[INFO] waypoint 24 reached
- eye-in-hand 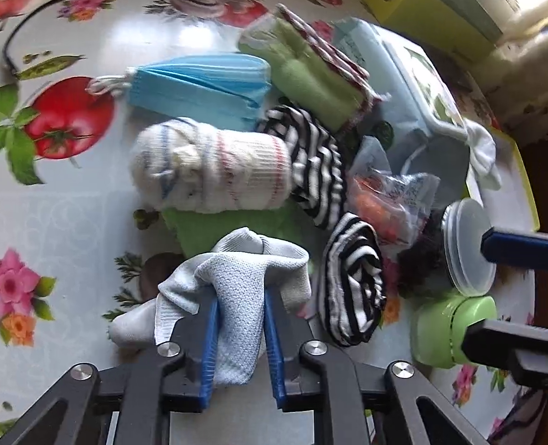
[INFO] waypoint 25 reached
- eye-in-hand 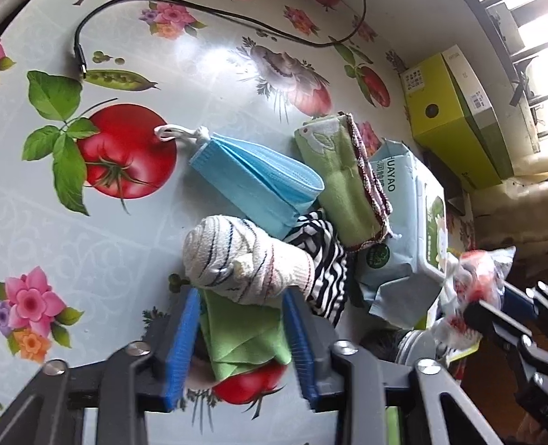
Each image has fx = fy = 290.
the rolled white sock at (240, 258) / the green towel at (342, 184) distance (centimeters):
11.9
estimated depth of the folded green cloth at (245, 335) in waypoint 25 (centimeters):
17.6
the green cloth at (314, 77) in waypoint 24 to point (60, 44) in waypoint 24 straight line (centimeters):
20.3
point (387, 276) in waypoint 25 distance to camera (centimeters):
23.3
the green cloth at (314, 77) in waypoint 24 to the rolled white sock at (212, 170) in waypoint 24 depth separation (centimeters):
5.6
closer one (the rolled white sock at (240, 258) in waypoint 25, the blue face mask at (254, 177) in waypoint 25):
rolled white sock
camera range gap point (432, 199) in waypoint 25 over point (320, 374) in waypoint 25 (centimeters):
18.3
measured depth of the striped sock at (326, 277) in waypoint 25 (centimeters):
20.0
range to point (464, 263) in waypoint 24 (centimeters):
15.7
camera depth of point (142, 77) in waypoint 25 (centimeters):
17.4
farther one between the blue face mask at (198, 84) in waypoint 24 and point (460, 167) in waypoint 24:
point (460, 167) in waypoint 24
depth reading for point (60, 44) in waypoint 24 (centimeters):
14.7
